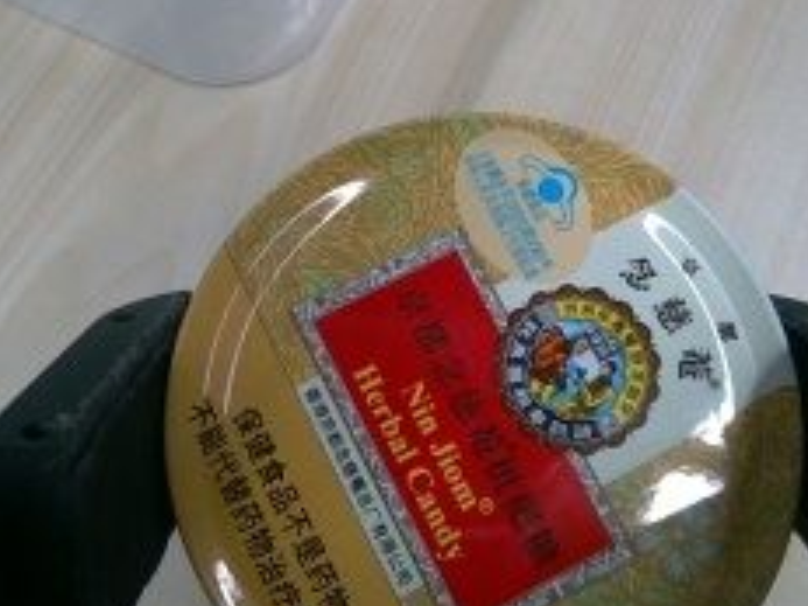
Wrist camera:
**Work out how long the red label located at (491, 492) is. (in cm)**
Around 3.2 cm long.

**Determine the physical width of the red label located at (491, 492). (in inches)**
Roughly 0.5 in.

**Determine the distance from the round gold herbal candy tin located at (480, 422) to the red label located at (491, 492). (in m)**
My estimate is 0.007 m.

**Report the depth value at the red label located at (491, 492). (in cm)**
Roughly 7.3 cm from the viewpoint.

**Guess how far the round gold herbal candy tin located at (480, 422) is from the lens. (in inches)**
That's 2.9 in.

